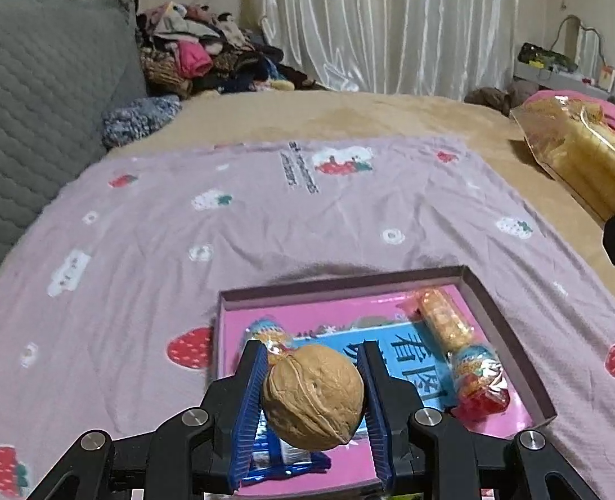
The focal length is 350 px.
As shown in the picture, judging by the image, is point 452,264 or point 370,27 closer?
point 452,264

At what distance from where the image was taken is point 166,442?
0.216 ft

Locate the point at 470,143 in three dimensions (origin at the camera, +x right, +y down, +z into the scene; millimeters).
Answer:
(472, -314, 901)

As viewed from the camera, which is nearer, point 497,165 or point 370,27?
point 497,165

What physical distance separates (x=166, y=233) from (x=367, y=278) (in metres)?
0.305

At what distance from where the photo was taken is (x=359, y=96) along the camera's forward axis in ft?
4.398

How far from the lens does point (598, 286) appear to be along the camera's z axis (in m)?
0.396

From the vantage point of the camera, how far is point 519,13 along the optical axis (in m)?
2.091

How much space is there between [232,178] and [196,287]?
30.1 centimetres

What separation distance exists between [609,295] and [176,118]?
1323 mm

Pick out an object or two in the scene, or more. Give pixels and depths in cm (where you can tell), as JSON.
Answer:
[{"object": "packet", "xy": [601, 163]}, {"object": "shallow pink box", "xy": [384, 321], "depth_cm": 37.4}, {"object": "purple strawberry sheet", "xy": [207, 240], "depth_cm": 48.3}, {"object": "brown walnut", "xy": [311, 394], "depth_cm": 9.1}]

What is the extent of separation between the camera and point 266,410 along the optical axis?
0.095m

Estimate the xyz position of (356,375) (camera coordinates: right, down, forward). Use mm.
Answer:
(15, 37, 98)

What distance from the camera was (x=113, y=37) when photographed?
102.6 cm

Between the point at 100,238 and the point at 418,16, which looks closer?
the point at 100,238

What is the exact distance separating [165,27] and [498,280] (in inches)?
72.68

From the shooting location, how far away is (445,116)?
114.4cm

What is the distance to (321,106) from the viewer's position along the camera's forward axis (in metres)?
1.175
